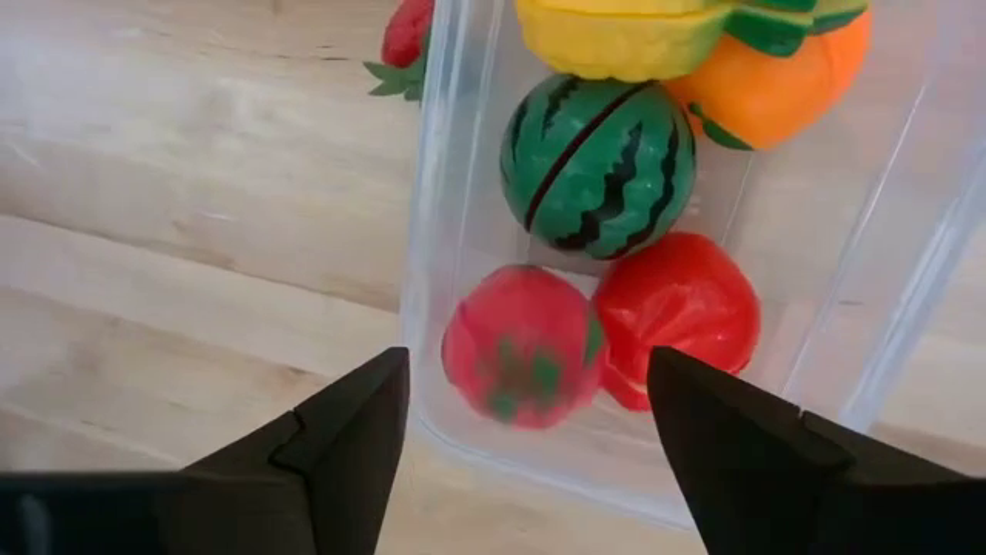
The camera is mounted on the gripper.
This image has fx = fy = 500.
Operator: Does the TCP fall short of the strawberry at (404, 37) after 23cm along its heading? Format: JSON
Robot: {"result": false}
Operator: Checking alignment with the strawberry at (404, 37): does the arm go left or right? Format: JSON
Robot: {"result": "left"}
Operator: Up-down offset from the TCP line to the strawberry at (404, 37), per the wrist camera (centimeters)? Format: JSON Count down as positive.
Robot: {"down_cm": -7.4}
